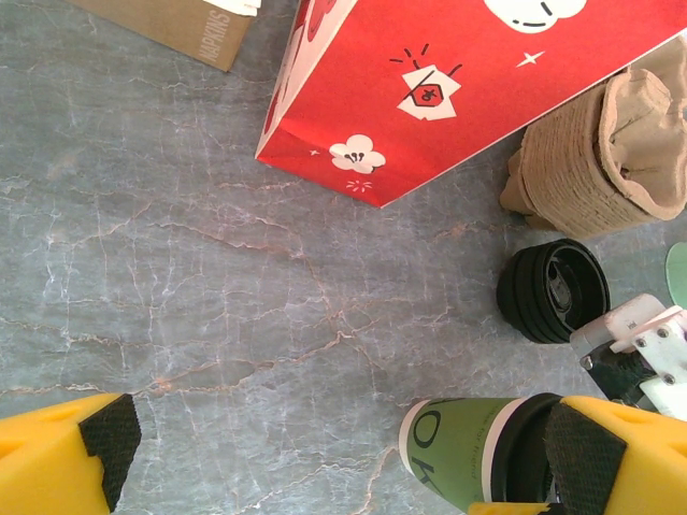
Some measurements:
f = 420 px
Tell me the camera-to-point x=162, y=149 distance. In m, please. 0.277 m.
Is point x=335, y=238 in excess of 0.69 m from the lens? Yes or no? No.
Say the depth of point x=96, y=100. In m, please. 0.264 m.
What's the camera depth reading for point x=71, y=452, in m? 0.071 m.
